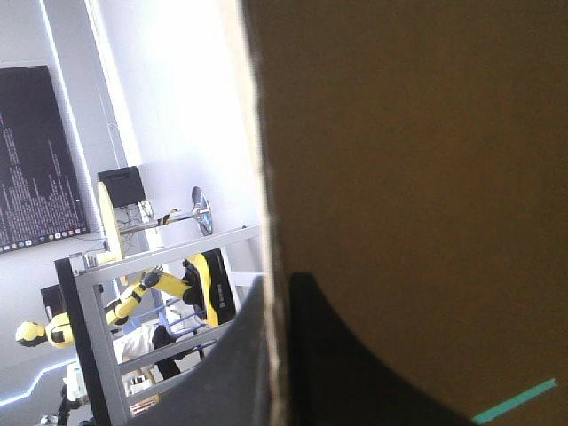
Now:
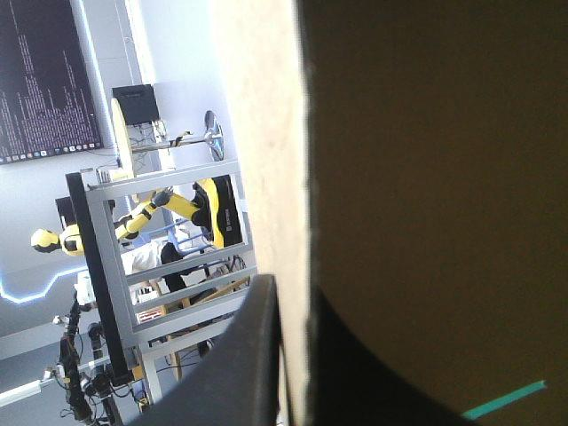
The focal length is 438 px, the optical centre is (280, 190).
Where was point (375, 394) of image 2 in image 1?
on the gripper
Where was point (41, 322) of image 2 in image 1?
[27, 424]
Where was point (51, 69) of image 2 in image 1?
[37, 159]
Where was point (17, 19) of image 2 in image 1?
[2, 114]
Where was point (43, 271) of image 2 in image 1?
[28, 367]
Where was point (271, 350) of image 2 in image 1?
on the gripper
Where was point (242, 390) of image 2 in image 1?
on the gripper
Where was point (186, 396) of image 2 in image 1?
on the gripper
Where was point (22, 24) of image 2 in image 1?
[8, 118]
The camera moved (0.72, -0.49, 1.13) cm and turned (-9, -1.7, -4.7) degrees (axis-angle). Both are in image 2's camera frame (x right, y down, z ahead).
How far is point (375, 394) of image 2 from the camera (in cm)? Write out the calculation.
Match in image 1: it moves with the camera, so can't triangulate
Estimated depth ~ 6.5 cm
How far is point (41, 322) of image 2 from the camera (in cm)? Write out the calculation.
Match in image 1: (27, 424)
Lens distortion: small
Without the rotation = (27, 424) rotated by (9, 1.7, 4.7) degrees = (45, 320)
Parallax in x = 45 - 41 = 4 px, too small to triangulate
Estimated depth ~ 386.8 cm
